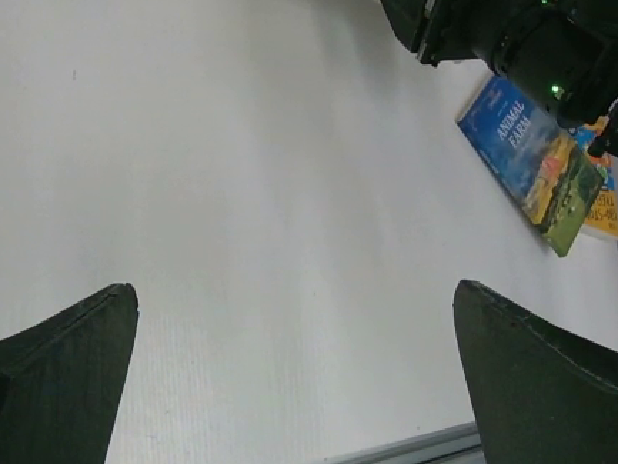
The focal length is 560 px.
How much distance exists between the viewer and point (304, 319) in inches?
17.19

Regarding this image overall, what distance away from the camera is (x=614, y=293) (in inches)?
30.22

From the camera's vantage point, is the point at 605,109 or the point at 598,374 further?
the point at 605,109

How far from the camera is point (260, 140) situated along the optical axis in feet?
1.458

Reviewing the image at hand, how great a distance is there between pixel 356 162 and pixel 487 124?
0.708 ft

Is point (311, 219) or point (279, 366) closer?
point (279, 366)

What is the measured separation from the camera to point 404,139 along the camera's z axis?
0.556 m

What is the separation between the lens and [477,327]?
0.131 m

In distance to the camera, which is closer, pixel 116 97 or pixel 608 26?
pixel 608 26

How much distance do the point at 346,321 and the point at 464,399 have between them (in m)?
0.162

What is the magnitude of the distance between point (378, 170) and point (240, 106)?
0.153 meters

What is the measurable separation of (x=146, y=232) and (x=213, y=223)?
0.052 metres

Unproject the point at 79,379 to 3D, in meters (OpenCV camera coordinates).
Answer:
(-0.046, 0.029, 0.110)

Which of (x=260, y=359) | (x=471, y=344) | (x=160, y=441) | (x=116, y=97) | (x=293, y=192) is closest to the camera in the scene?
(x=471, y=344)

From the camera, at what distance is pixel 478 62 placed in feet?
2.204

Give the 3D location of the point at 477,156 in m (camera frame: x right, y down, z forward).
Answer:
(0.188, -0.085, 0.630)

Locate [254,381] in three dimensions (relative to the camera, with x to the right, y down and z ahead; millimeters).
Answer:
(-39, 107, 398)

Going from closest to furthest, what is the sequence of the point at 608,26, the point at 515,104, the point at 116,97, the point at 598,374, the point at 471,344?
the point at 598,374
the point at 471,344
the point at 608,26
the point at 116,97
the point at 515,104

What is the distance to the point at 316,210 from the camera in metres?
0.466

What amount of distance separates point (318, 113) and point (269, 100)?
0.053m

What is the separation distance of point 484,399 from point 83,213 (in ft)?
0.949

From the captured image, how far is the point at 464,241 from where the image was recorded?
0.583 metres

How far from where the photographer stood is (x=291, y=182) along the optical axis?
456 millimetres
